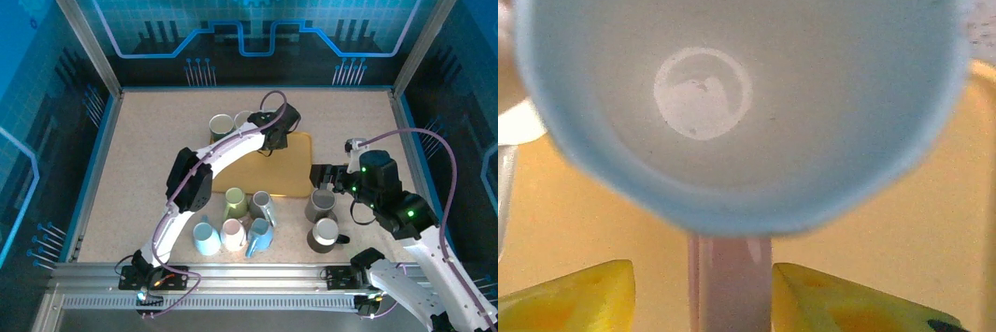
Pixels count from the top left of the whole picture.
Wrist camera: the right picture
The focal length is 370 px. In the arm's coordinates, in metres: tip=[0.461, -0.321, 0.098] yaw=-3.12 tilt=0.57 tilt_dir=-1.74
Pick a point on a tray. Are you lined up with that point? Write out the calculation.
Tray: at (893, 214)
Where the gripper would land: (683, 236)
Offset right in the picture ≈ 0.102 m
Offset up in the picture ≈ 0.009 m
Picture right, in the arm's axes = (cos(yaw), sin(yaw)) = (cos(-3.12), sin(-3.12)) = (-1.000, -0.022)
Picture up, in the arm's axes = (-sin(yaw), cos(yaw)) = (0.022, -1.000)
Move = offset right * picture right + offset up * picture up = 0.102 * (-1.000, -0.022) + 0.009 * (0.022, -1.000) = (-0.102, -0.011) m
Target = tip + move = (0.461, -0.321) + (-0.102, -0.011) = (0.359, -0.332) m
Distance to move = sqrt((-0.102)^2 + (-0.011)^2) = 0.103 m
Lined up (within 0.02 m)? 0.103 >= 0.02, so no
